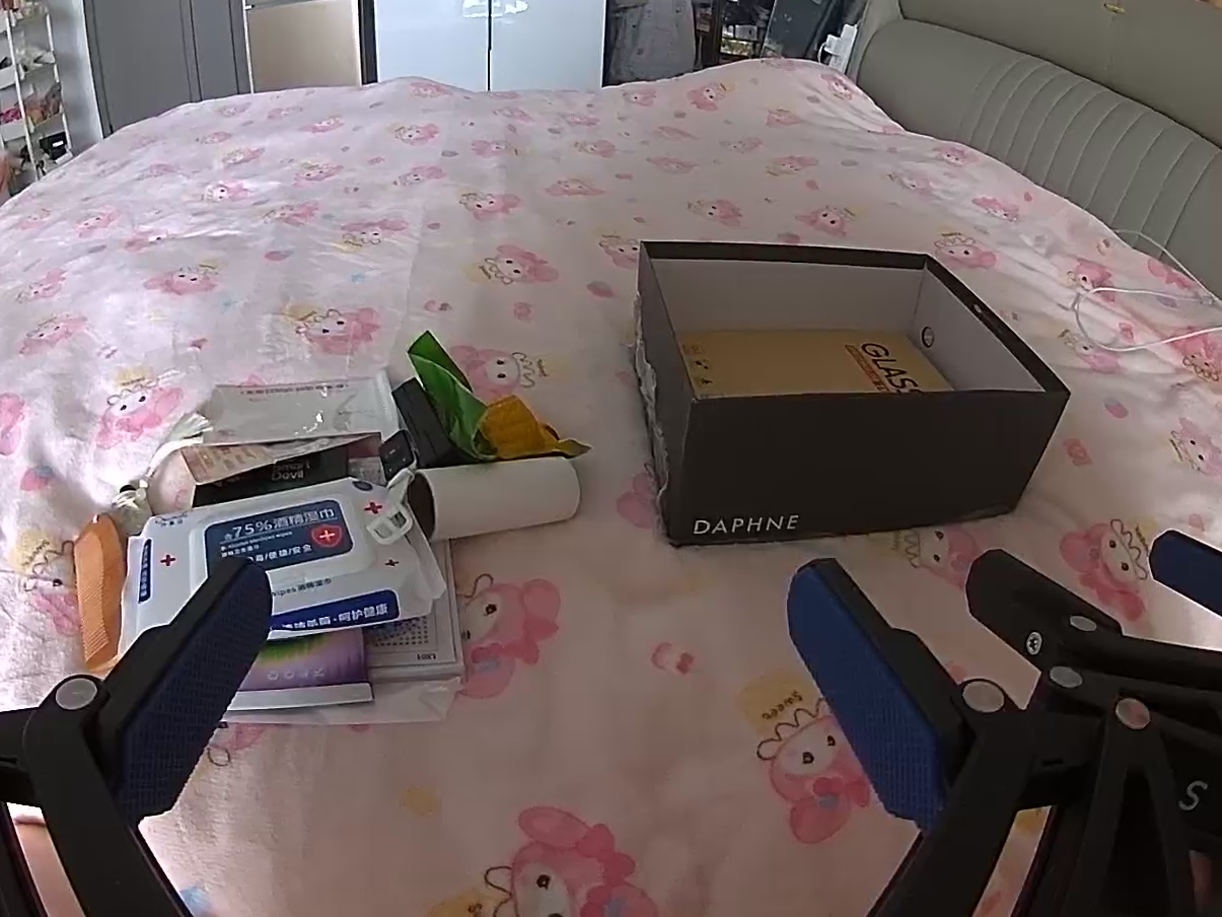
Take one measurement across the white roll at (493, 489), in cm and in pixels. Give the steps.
Physical size ≈ 4.0 cm
Edges: (490, 464), (498, 530)
Apparent size = √((498 - 490)² + (530 - 464)²) = 66 px
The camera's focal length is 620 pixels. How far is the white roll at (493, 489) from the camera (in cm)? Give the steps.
Depth = focal length × physical size / apparent size = 620 × 4.0 / 66 = 37.6 cm
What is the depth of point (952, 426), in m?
0.335
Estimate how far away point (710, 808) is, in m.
0.233
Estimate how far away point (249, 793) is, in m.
0.224
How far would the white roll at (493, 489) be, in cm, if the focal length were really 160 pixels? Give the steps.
Depth = focal length × physical size / apparent size = 160 × 4.0 / 66 = 9.7 cm
